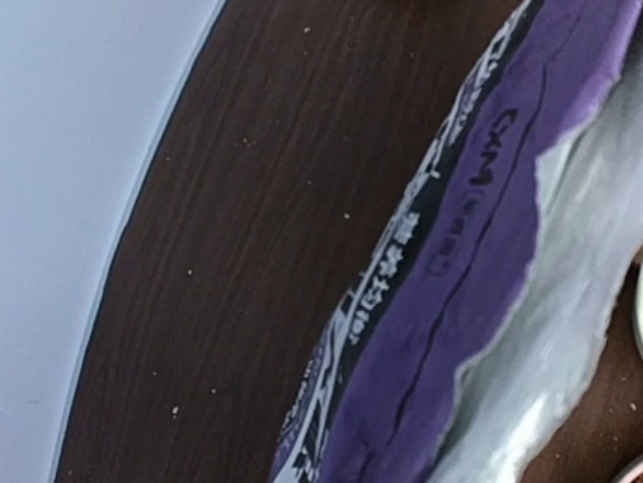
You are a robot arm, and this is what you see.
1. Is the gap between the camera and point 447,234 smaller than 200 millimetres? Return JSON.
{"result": true}
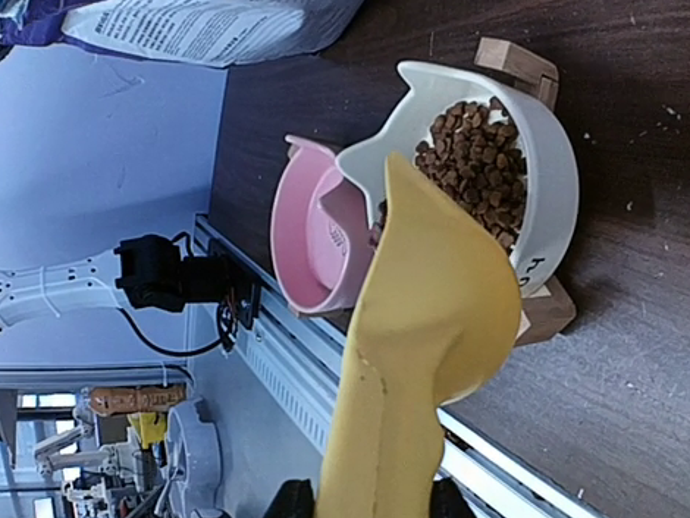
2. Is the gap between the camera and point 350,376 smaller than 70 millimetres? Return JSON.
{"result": false}
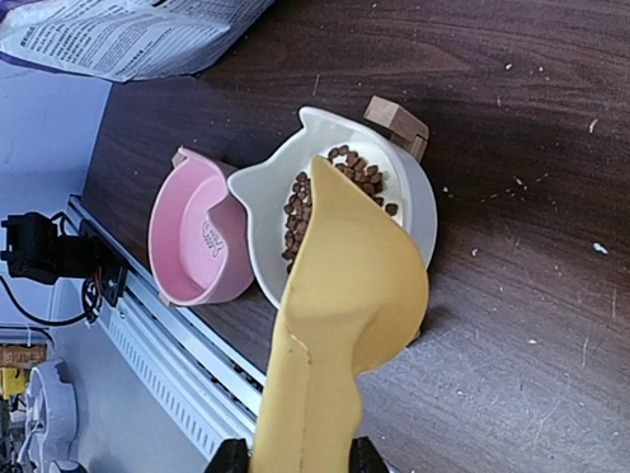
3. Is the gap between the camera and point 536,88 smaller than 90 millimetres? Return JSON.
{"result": false}
